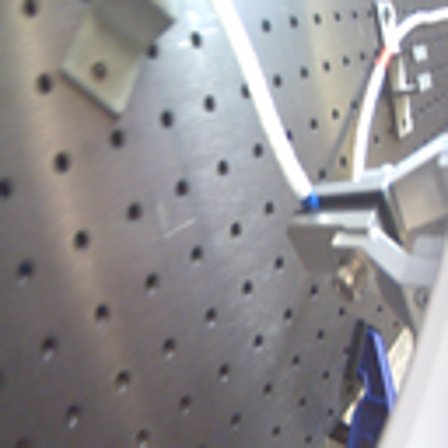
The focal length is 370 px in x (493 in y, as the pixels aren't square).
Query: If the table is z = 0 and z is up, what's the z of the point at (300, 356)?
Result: Its height is 0.0 centimetres.
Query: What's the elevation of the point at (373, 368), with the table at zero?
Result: It's 1.7 centimetres up.
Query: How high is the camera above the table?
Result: It's 14.5 centimetres up.
